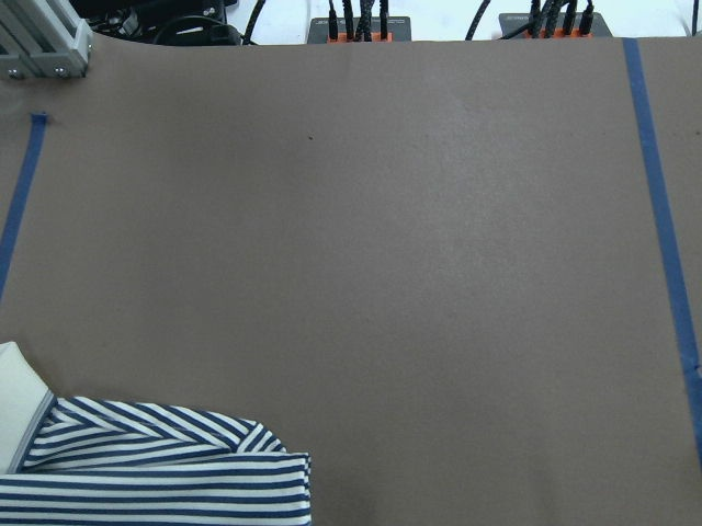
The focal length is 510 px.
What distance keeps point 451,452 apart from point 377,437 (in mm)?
39

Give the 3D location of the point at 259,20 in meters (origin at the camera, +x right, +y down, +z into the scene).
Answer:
(-0.092, -0.238, 0.500)

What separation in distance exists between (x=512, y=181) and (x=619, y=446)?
0.525 feet

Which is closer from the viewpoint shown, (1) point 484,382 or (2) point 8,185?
(1) point 484,382

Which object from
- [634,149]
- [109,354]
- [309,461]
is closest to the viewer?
[309,461]

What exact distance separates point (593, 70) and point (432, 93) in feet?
0.36

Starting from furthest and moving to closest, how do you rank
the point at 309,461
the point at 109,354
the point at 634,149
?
the point at 634,149 > the point at 109,354 > the point at 309,461

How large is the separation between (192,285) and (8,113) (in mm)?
191

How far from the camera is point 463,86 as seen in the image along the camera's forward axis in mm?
341

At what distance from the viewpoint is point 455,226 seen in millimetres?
307

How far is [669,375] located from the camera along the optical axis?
10.70 inches

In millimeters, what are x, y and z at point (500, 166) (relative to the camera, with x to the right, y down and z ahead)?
(93, -60, 319)

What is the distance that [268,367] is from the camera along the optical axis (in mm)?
282

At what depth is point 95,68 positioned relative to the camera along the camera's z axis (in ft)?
1.16

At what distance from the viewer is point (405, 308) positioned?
0.29m

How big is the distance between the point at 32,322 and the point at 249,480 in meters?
0.16

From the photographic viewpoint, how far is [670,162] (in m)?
0.32

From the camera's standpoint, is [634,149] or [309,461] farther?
[634,149]

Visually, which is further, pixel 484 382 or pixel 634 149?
pixel 634 149

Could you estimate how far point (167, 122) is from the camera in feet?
1.12

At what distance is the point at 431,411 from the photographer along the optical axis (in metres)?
0.27

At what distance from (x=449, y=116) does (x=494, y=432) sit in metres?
0.20

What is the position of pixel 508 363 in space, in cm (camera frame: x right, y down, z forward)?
(8.5, 5.6, 27.8)
